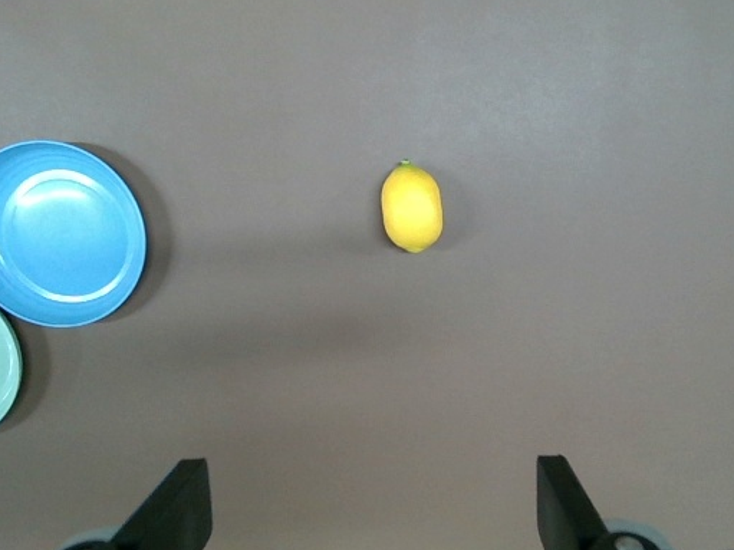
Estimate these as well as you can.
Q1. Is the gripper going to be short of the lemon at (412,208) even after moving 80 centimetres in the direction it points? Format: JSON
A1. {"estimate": false}

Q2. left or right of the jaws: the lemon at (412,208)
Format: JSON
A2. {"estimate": "right"}

